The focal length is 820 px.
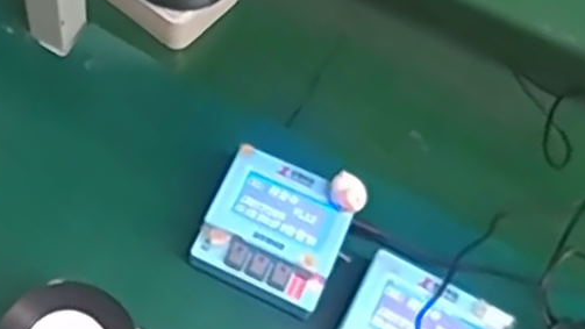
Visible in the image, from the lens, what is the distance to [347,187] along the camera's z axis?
639 mm

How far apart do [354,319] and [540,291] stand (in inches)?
5.99

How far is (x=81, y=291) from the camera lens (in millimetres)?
592

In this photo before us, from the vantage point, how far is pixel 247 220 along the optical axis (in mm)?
643

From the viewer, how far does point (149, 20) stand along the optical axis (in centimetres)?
74.3

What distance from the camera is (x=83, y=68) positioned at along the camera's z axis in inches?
28.76

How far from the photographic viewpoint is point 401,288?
0.633m

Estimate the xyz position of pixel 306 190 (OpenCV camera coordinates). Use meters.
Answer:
(0.009, 0.019, 0.658)

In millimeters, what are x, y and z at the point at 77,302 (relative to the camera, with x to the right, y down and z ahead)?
(-155, 100, 586)

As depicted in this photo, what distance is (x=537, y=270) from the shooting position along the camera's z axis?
67.1 cm

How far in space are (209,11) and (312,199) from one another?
0.215 metres

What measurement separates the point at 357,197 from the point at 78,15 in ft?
0.982

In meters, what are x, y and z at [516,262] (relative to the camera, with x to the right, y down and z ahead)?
(0.166, 0.072, 0.673)

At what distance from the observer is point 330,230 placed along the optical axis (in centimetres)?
64.2

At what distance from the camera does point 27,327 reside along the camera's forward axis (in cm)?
56.9
